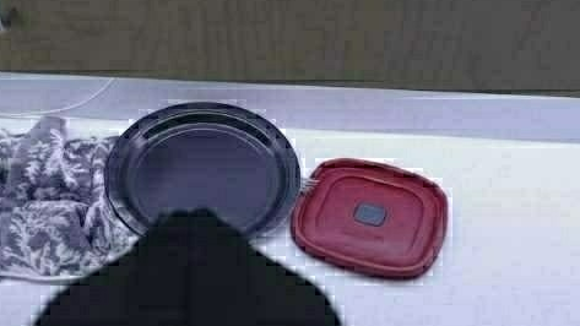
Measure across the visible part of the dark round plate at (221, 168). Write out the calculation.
Physical span ≈ 21.3 cm
Edges: (106, 167), (299, 169)
Span in pixels = √((299 − 106)² + (169 − 167)²) = 193 px
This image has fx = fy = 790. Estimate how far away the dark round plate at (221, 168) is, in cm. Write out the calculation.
Distance from the camera = focal length × physical span ÷ span in pixels = 790 × 21.3 ÷ 193 = 87.2 cm
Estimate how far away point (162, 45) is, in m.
0.486
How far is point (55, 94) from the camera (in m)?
0.944
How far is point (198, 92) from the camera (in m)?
0.922
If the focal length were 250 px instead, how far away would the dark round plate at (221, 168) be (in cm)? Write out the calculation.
Distance from the camera = focal length × physical span ÷ span in pixels = 250 × 21.3 ÷ 193 = 27.6 cm
